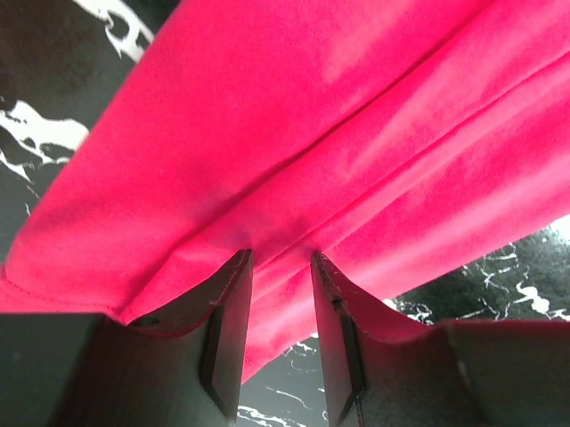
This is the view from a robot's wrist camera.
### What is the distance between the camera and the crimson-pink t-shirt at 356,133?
11.9 centimetres

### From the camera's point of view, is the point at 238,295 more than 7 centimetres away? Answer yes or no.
Yes

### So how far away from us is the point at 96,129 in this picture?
12.1 centimetres

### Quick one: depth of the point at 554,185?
13.3 centimetres

